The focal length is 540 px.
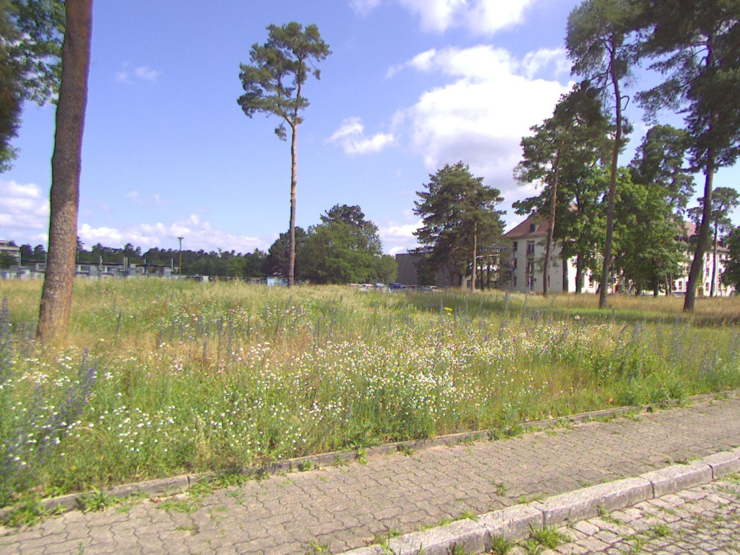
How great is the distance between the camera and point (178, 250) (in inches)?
1966

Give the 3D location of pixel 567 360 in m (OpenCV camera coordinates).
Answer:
(2.66, 1.07, 7.28)

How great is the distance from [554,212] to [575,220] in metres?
2.46

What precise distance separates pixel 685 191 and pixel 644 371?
86.4m

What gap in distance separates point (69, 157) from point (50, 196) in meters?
0.83

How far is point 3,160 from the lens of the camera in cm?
2261

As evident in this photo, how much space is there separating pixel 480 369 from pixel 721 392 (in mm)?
3776

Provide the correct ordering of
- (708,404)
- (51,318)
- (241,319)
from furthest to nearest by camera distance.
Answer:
(241,319) → (51,318) → (708,404)

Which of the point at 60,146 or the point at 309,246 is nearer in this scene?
the point at 60,146

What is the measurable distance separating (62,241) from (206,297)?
17.2ft

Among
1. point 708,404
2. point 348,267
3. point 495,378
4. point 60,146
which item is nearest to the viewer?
point 495,378

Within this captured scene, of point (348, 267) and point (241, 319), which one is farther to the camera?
point (348, 267)

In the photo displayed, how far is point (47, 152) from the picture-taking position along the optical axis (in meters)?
10.3

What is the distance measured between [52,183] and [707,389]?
38.3 ft

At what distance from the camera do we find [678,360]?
792 centimetres

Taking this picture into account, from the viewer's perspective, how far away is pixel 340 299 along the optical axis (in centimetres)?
1331

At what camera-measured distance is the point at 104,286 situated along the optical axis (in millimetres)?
25342

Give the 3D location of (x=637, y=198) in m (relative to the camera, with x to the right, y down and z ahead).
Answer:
(28.49, -8.04, 58.50)

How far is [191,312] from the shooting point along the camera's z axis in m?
13.4

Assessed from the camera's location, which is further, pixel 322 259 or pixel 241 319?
pixel 322 259

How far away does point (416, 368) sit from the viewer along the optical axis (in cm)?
500

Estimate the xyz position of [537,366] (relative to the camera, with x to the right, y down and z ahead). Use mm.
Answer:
(2054, 1052, 6630)

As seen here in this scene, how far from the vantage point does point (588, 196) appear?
56.3m
